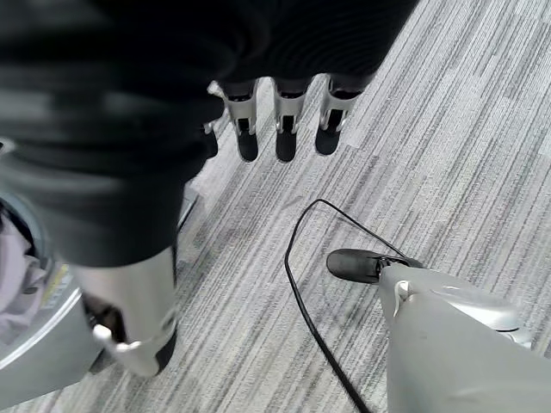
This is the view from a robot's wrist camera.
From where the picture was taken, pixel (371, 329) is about 51.8 centimeters away.
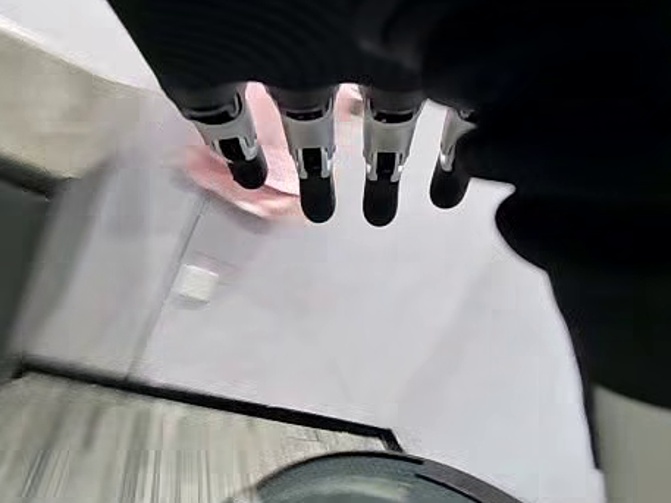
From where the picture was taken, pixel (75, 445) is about 91.4 centimeters away.
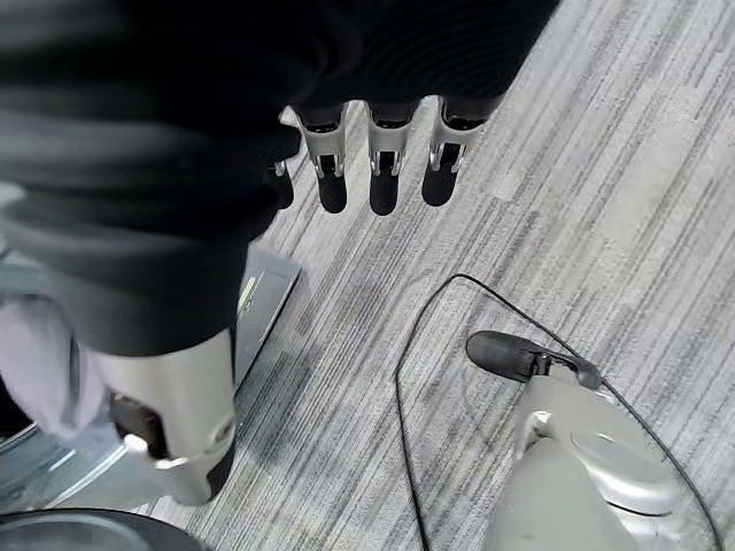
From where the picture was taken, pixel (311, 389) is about 65.9 centimeters away.
